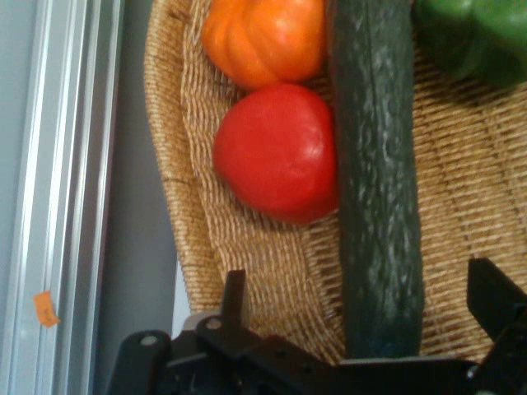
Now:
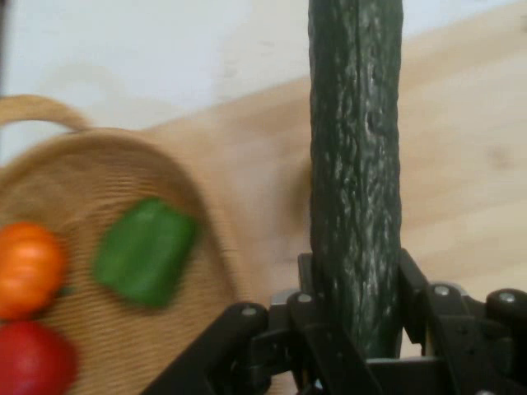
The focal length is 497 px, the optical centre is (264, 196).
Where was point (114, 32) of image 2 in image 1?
out of view
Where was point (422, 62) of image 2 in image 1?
out of view
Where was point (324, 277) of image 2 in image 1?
moved
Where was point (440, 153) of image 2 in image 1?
out of view
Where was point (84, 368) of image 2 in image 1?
hidden
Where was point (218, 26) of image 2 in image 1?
out of view
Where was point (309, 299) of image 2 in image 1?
on the gripper
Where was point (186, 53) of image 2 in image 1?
out of view
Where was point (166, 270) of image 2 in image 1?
out of view
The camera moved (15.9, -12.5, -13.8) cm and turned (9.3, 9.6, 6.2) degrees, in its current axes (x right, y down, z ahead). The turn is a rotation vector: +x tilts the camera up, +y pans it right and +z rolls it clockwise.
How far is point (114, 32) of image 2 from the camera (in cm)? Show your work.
Same point in image 1: out of view, so can't triangulate
Depth by eye ≈ 49.8 cm
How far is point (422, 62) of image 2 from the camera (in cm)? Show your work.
Same point in image 1: out of view, so can't triangulate
Depth by eye ≈ 41.7 cm
